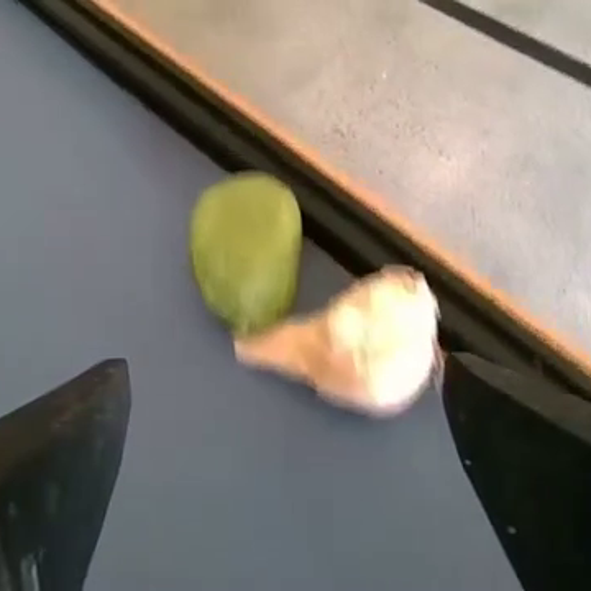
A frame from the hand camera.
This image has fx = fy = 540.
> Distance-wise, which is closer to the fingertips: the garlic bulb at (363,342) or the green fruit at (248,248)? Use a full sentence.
Of the garlic bulb at (363,342) and the green fruit at (248,248), the one the claw is nearest to is the garlic bulb.
